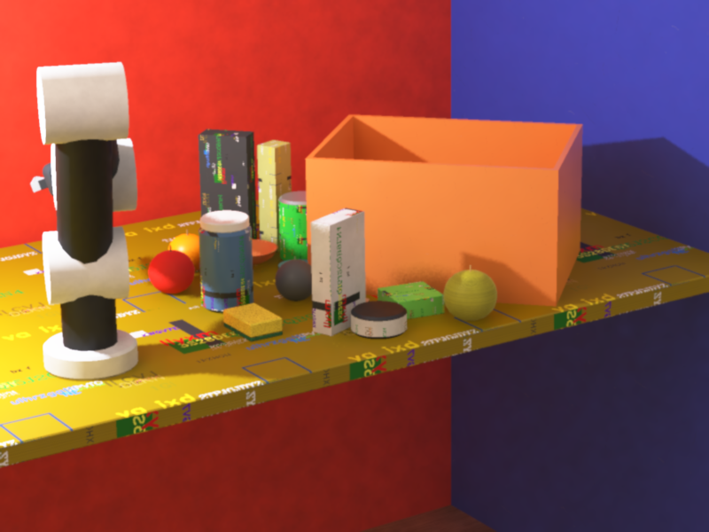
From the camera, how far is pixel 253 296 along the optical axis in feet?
10.526

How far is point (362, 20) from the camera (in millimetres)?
3844

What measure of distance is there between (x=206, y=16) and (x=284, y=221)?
0.474 metres

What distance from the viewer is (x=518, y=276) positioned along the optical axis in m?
3.196

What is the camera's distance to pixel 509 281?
320.3 centimetres

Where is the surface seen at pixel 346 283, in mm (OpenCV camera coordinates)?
(-11, 26, 3089)

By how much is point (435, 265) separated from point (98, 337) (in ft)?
1.919

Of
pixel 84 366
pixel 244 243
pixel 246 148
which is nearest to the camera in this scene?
pixel 84 366

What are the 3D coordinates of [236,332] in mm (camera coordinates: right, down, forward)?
(-179, 100, 3095)

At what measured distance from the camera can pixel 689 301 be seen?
351.5 centimetres

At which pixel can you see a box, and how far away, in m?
(272, 186), 3.454 m

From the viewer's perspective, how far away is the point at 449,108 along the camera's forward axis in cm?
400.8

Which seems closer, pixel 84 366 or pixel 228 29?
pixel 84 366

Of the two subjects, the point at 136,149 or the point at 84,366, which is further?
the point at 136,149

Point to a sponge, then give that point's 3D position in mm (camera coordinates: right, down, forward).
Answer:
(253, 322), at (-152, 84, 3061)

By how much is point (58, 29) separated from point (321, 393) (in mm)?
938

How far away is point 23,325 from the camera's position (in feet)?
10.316

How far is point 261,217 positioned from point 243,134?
0.147m

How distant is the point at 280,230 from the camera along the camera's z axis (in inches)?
134.66
